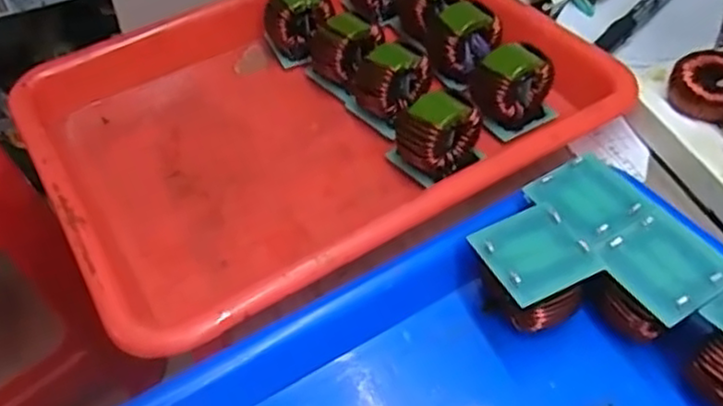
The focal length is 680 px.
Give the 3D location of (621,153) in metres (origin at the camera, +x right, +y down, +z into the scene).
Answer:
(0.160, -0.031, 0.436)

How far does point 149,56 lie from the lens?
487mm

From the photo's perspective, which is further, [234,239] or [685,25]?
[685,25]

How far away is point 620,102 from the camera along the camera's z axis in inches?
16.50

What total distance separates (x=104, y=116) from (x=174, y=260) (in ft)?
0.49

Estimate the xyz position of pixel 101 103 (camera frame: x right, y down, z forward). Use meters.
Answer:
(-0.187, -0.071, 0.475)

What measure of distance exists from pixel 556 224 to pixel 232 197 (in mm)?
187

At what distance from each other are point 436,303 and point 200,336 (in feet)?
0.40

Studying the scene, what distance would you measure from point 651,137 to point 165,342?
1.026 feet

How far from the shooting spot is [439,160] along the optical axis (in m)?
0.40

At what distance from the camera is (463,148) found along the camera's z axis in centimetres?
41.9

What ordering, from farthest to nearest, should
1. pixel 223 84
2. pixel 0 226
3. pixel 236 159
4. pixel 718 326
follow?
1. pixel 0 226
2. pixel 223 84
3. pixel 236 159
4. pixel 718 326

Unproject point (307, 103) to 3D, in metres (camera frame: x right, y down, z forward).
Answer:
(-0.038, -0.069, 0.469)

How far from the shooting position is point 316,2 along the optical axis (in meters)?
0.48

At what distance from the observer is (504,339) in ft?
1.16

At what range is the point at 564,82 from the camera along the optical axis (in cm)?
45.2

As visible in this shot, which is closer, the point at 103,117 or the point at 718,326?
the point at 718,326

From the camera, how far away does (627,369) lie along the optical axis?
33.9 cm

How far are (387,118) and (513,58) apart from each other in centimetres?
8.6

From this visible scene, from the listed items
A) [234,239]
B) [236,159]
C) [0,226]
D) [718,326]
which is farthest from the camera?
[0,226]

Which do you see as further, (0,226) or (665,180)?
(0,226)

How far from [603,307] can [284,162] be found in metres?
0.20

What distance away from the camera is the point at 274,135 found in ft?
1.47
